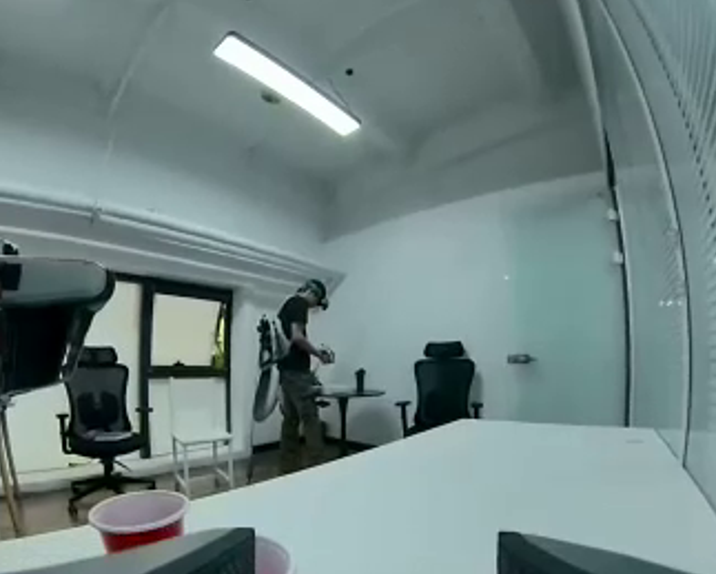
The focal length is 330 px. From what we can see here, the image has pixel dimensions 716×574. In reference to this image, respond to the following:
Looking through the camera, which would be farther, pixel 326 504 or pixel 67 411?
pixel 67 411

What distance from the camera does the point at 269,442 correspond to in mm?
3513

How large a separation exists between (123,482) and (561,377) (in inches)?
137.23

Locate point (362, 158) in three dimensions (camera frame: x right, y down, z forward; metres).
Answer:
(0.048, -1.568, 4.141)

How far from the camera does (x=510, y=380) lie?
253.4cm

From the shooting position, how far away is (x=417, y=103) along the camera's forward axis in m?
3.279

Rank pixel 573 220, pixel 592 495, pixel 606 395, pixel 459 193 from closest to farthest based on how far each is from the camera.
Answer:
pixel 592 495 → pixel 606 395 → pixel 573 220 → pixel 459 193

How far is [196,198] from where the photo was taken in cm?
323.8

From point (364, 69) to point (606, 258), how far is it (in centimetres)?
252.1

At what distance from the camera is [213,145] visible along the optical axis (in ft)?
11.242

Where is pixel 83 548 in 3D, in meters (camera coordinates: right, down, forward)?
(-0.284, 0.239, 0.213)

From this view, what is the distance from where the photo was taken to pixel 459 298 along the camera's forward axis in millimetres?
3020

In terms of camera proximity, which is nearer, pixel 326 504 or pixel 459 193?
pixel 326 504

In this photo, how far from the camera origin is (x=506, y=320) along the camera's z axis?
105.65 inches

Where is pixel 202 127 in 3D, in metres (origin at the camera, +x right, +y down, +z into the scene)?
(-1.576, -1.704, 3.333)

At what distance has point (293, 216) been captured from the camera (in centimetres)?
413.3

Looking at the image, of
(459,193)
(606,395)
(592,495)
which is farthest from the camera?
(459,193)

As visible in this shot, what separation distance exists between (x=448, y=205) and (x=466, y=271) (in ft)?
2.425

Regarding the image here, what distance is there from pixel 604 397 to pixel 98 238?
13.583 feet

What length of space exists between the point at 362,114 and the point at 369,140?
0.520 metres

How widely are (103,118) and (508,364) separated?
13.560 ft

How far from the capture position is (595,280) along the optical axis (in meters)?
2.279

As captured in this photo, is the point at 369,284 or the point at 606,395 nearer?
the point at 606,395
